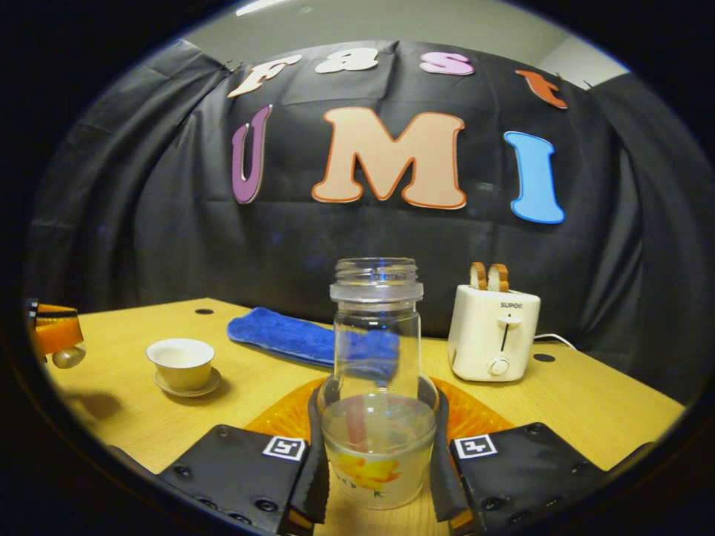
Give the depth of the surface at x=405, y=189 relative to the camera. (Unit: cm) 57.0
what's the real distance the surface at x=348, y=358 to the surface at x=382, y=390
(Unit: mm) 21
